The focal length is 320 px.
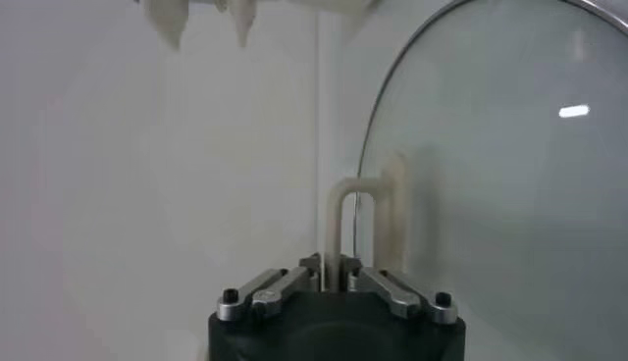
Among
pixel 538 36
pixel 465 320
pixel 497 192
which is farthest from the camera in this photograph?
pixel 465 320

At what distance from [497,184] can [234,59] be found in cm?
49.4

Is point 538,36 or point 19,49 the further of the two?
point 19,49

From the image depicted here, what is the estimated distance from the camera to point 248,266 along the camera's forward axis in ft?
1.84

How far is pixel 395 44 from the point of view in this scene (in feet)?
0.86

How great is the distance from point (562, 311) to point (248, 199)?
1.573 ft

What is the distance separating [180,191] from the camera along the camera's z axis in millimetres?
542

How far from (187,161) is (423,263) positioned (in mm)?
436

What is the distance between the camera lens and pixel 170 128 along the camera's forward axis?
1.758 feet

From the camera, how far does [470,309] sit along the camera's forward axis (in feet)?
0.61

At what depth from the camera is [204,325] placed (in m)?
0.56

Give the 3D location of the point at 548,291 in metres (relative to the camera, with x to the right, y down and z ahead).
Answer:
(0.100, 0.047, 0.137)

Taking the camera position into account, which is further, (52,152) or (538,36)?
(52,152)

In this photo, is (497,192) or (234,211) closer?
(497,192)

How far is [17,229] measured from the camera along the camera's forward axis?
50.9cm

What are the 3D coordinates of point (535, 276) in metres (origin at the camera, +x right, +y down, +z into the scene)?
(0.098, 0.042, 0.143)

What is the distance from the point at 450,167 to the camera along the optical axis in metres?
0.20

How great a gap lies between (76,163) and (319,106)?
1.337 feet

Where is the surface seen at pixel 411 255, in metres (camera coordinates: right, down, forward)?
(0.079, 0.060, 0.264)

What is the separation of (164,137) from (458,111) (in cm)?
48.4

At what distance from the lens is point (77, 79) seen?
0.51 meters

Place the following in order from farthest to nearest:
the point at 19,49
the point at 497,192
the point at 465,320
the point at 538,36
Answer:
the point at 19,49
the point at 465,320
the point at 497,192
the point at 538,36

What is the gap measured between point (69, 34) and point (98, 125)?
14.7cm
